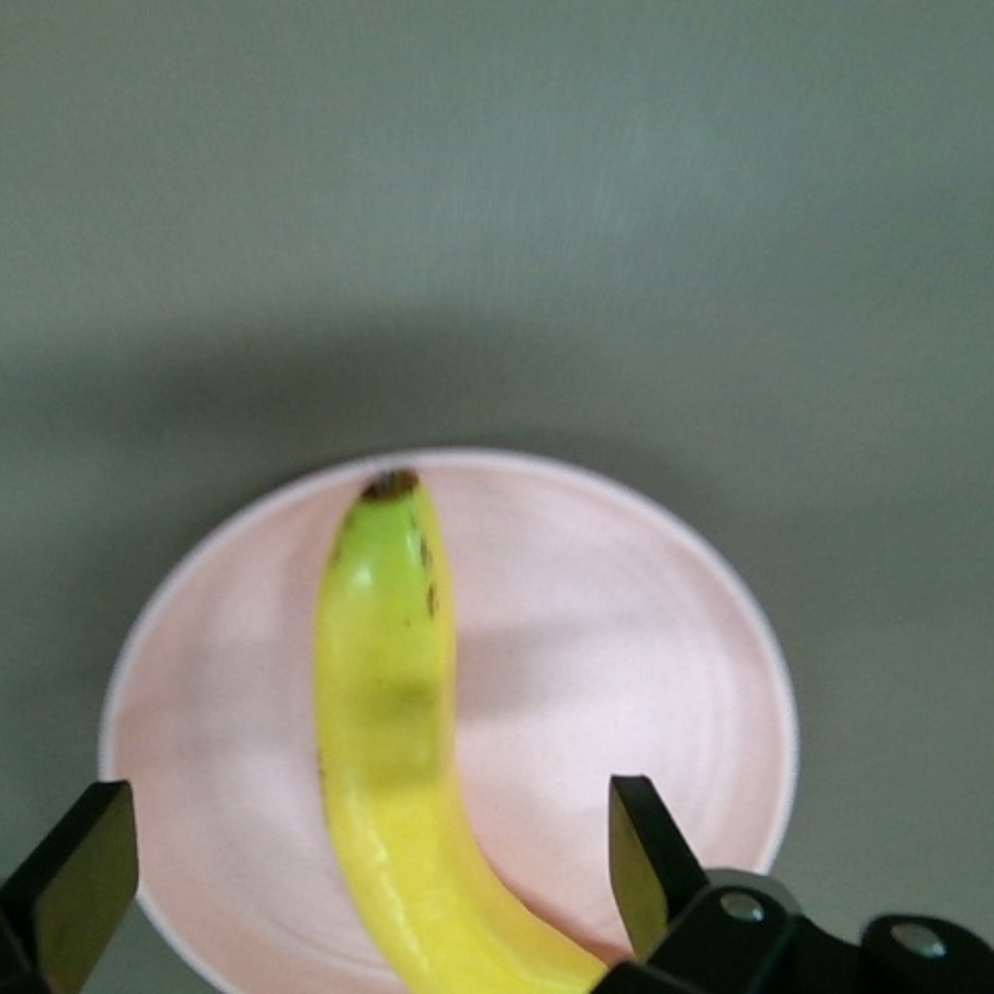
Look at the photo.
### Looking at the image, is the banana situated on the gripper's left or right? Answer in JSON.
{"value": "right"}

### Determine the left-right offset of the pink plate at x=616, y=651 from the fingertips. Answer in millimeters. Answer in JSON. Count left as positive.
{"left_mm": -68}

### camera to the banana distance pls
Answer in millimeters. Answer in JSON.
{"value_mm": 222}

